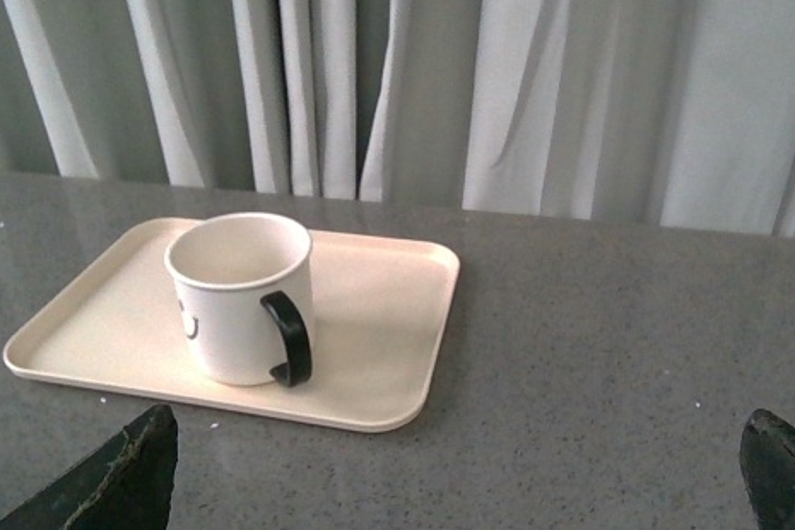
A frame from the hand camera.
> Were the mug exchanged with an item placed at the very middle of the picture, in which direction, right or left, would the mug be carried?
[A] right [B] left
A
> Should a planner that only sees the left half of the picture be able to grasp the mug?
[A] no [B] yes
B
